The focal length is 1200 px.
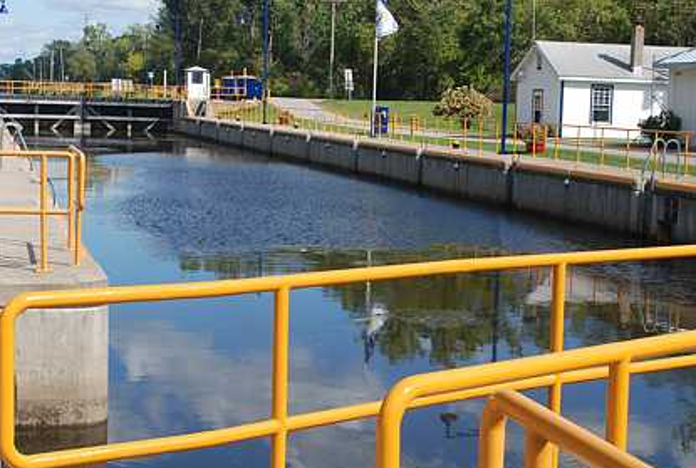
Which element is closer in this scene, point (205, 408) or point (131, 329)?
point (205, 408)

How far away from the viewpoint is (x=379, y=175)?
44.6 metres

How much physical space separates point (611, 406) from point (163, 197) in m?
32.0

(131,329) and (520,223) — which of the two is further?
(520,223)

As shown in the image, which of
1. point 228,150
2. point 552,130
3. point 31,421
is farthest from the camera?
point 228,150

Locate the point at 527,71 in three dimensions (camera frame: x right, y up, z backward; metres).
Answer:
(8.12, 7.36, -54.42)

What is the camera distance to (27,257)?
1213 cm

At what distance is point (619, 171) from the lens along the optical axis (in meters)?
30.8

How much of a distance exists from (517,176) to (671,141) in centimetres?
958

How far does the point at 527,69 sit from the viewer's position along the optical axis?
54421 millimetres

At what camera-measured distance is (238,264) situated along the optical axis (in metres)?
22.4

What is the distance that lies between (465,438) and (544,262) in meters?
5.09

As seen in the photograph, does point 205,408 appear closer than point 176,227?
Yes

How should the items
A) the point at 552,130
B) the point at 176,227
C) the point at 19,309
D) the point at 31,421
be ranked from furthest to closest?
1. the point at 552,130
2. the point at 176,227
3. the point at 31,421
4. the point at 19,309

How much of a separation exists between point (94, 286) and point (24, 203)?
8755 millimetres

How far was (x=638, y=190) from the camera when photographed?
28.1m

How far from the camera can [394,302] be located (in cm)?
1833

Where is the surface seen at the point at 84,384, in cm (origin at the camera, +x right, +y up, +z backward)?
(-226, -129, -1032)

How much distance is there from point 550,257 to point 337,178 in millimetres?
38578

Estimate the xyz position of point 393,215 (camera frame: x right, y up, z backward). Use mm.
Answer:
(1209, 492, -32092)

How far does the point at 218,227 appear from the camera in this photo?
2824 centimetres

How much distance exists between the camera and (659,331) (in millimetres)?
16655

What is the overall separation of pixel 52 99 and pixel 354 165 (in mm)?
34352
